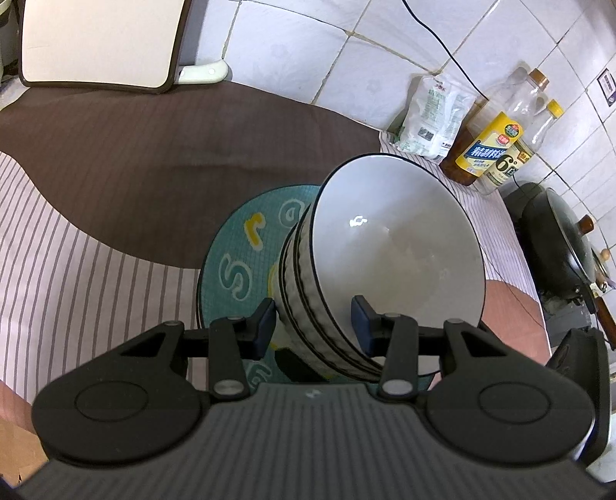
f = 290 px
(1) What's the range from the camera to the teal plate near (239, 250), in millimetres?
Solution: 198 millimeters
(2) what depth is the spot at (376, 187) at
Give it in millimetres.
Solution: 161 millimeters
(3) More than 700 millimeters between the camera and the spot at (305, 157)?
Solution: nope
(4) Report the depth value at the spot at (410, 90). Give it in millimetres.
Solution: 373 millimeters
(5) Which of the two, the spot at (349, 92) or the spot at (389, 267), is further from the camera?
Solution: the spot at (349, 92)
(6) The spot at (260, 209) is how far from the camera, in millimetres?
Solution: 215 millimeters
(7) How far does the teal plate near (239, 250) sit from the spot at (215, 77), in millimetres?
Solution: 251 millimeters
(8) How far off is the spot at (215, 77) from whoever took this picture, in millimetres?
Solution: 310 millimeters
